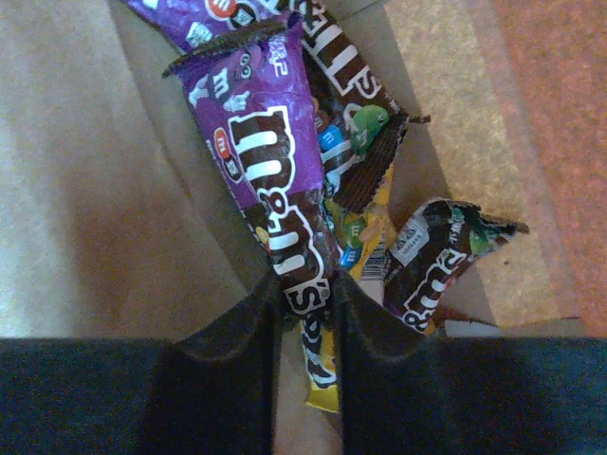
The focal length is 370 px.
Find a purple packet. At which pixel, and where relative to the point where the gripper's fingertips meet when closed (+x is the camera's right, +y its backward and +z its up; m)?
(266, 161), offset (-0.013, 0.030, 0.039)

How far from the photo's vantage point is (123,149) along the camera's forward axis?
0.126 meters

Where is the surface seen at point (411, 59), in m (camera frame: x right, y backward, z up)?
(0.042, -0.153, 0.072)

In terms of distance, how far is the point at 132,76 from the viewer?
0.129 metres

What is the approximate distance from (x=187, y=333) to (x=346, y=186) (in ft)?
0.268

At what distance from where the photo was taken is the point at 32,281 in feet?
0.332

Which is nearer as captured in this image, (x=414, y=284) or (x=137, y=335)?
(x=137, y=335)

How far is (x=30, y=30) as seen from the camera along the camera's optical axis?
4.12 inches

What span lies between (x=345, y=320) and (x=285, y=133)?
0.198 ft

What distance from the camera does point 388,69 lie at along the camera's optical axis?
15.5cm

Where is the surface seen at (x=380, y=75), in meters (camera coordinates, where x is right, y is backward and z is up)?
(0.030, -0.155, 0.066)

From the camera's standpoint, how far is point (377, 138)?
0.503 ft

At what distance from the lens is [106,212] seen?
0.121 meters

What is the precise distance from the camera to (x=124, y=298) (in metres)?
0.122

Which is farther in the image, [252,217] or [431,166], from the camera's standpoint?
[431,166]

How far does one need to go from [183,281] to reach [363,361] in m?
0.091

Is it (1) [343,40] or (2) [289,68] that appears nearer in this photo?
(2) [289,68]

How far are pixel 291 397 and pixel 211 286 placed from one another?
6.8 cm
